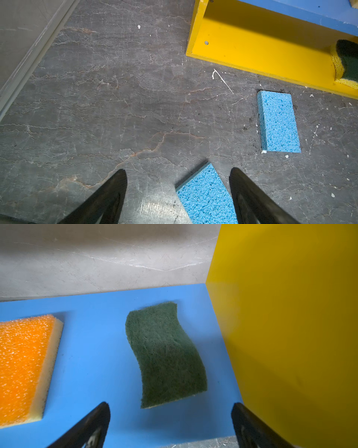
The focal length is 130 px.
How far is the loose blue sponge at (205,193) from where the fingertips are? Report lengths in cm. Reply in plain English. About 15.6cm straight-line.
